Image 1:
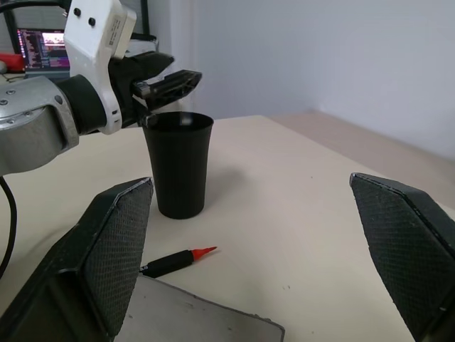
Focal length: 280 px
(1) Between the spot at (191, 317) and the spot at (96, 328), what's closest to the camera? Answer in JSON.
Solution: {"estimate": "spot at (96, 328)"}
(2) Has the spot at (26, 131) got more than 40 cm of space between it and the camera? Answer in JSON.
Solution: {"estimate": false}
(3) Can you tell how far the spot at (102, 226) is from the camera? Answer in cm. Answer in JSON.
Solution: {"estimate_cm": 6.5}
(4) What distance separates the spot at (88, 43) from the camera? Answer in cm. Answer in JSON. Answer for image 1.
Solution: {"estimate_cm": 19.9}
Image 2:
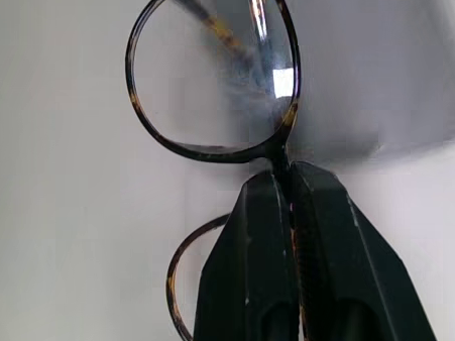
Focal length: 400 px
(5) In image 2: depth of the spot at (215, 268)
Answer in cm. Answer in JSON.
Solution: {"estimate_cm": 6.7}
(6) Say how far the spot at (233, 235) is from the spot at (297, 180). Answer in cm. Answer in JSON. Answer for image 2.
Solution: {"estimate_cm": 2.2}
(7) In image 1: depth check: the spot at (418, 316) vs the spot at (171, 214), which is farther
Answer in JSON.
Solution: {"estimate": "spot at (171, 214)"}
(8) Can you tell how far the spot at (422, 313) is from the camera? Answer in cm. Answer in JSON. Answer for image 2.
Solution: {"estimate_cm": 6.2}
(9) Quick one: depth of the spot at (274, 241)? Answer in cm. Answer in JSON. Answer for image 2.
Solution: {"estimate_cm": 6.7}
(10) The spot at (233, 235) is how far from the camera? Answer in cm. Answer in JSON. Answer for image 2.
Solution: {"estimate_cm": 7.1}
